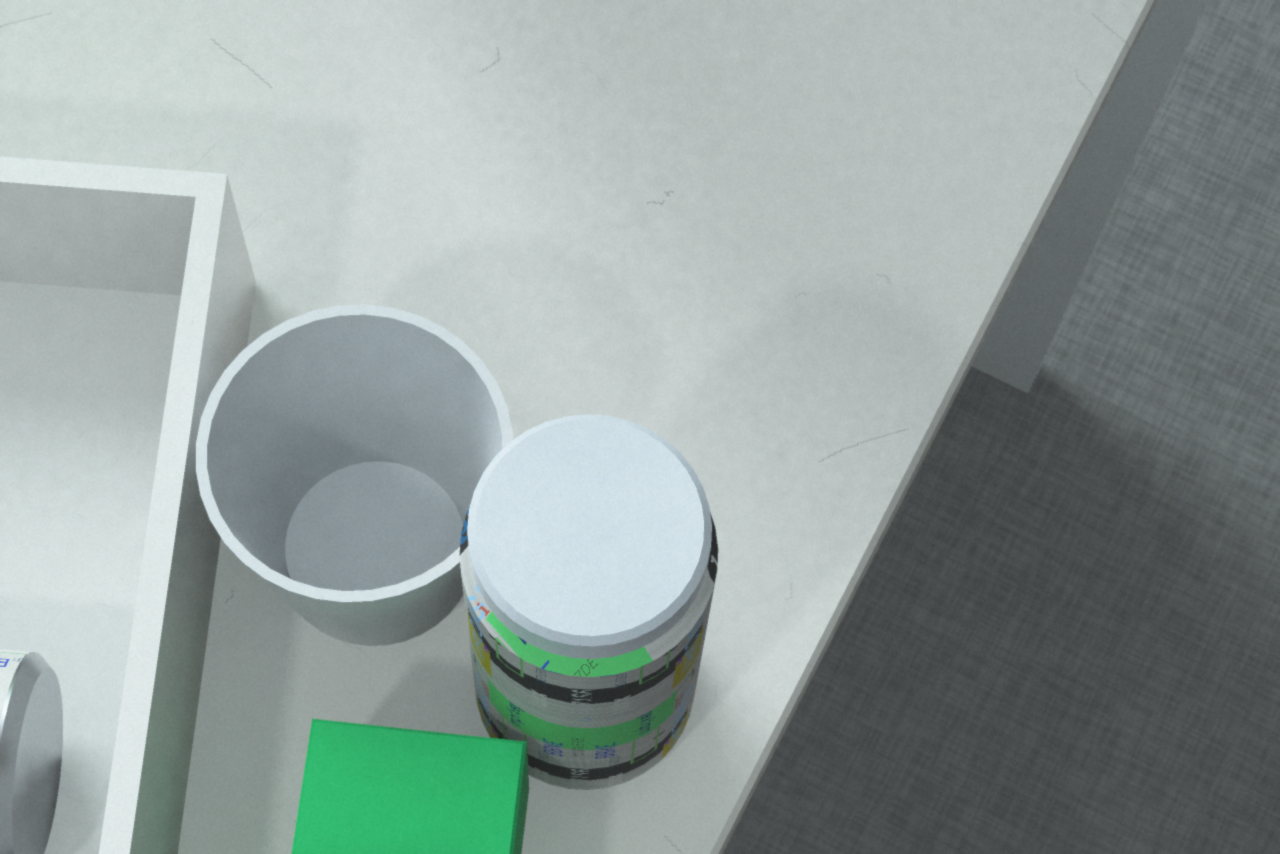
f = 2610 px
Input: At what distance from the camera does the cup @ <352, 466> appear? Report lengths in centimetres.
Output: It's about 78.5cm away.
Input: Say the depth of the jar @ <588, 597>. Report lengths in centimetres.
Output: 62.2cm.
Input: How far into the scene is the spot at <884, 726>, counting from the camera? Report lengths in centimetres.
Output: Roughly 148.3cm from the viewpoint.
Input: what depth is the spot at <327, 458> at
Report lengths in centimetres.
Output: The camera is 77.6cm from the spot at <327, 458>.
